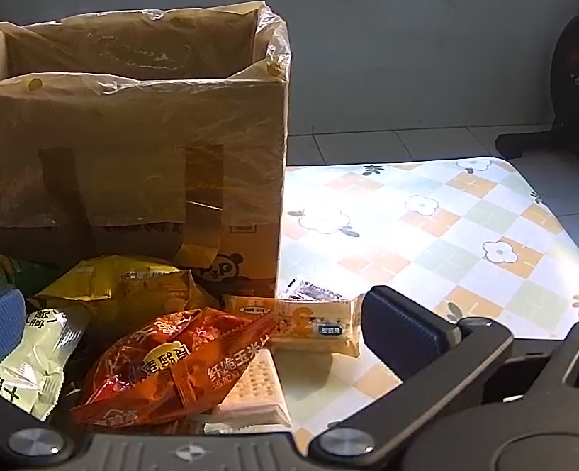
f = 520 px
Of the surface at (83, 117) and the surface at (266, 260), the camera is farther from the surface at (266, 260).
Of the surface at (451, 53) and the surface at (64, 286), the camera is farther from the surface at (451, 53).
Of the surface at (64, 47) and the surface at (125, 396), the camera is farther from the surface at (64, 47).
